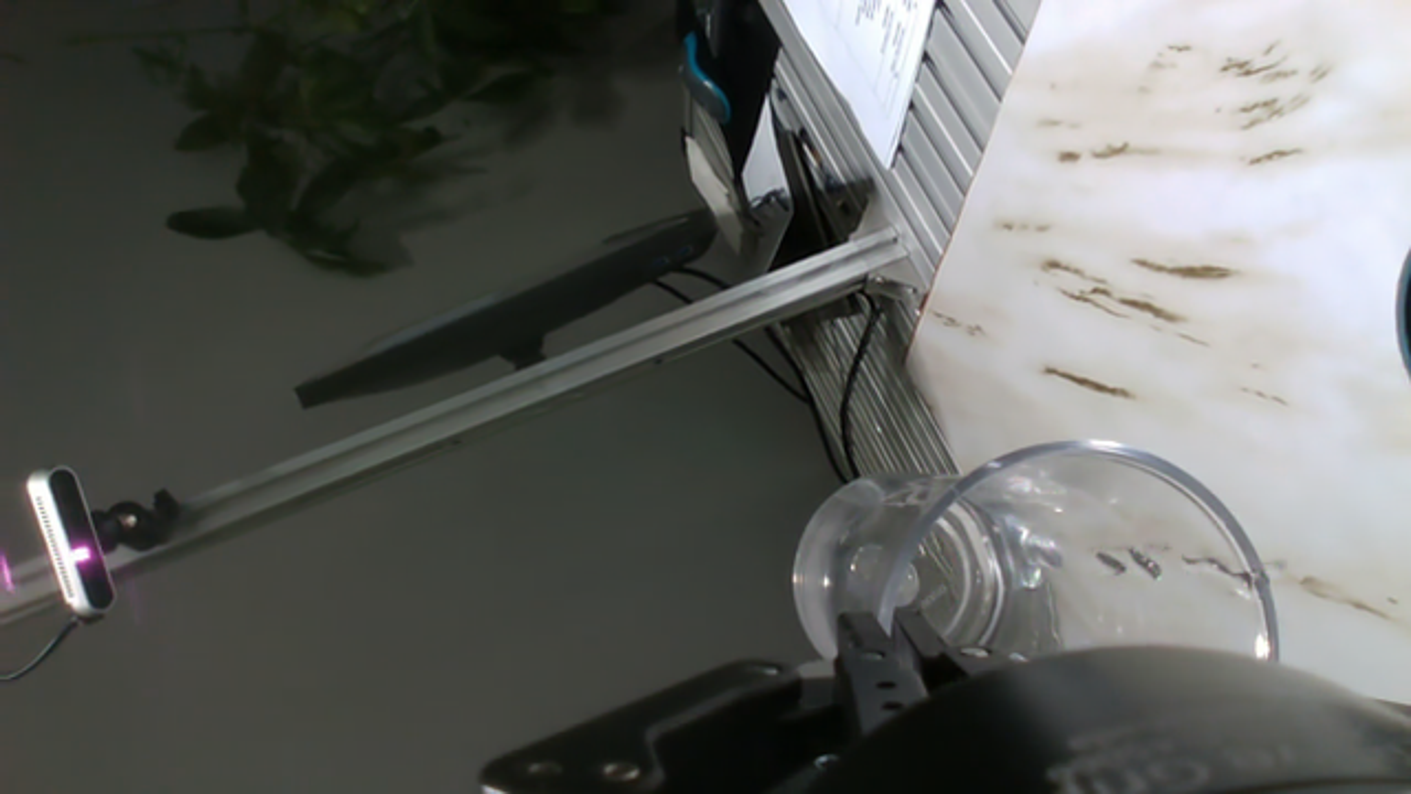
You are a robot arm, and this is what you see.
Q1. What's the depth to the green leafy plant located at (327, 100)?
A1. 1385mm

